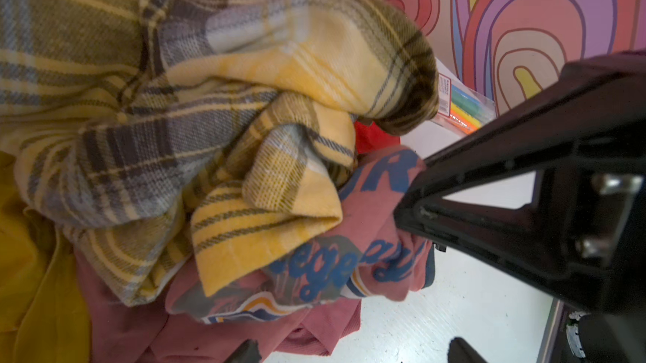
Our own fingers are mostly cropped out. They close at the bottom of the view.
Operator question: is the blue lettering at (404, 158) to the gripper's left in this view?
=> No
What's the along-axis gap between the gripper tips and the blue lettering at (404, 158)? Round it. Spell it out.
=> Five centimetres
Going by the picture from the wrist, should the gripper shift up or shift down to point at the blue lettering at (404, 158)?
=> Up
